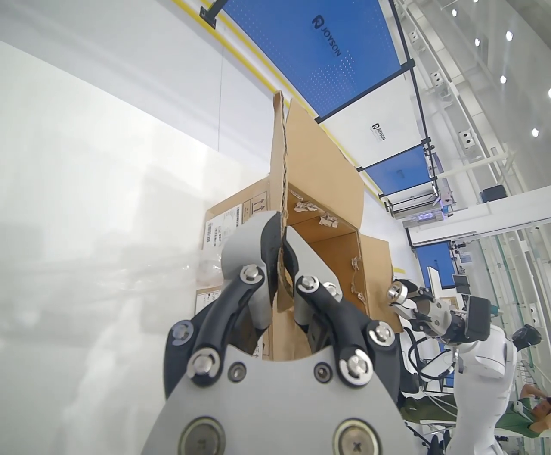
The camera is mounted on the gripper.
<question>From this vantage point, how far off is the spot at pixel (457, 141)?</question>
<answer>Approximately 4.854 metres.</answer>
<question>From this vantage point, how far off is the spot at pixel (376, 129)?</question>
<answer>Approximately 2.687 metres.</answer>
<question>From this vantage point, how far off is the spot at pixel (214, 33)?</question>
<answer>Approximately 1.490 metres.</answer>
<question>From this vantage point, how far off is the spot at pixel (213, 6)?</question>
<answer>Approximately 1.393 metres.</answer>
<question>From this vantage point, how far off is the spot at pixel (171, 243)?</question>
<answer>Approximately 0.305 metres.</answer>
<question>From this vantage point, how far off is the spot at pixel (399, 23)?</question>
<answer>Approximately 1.540 metres.</answer>
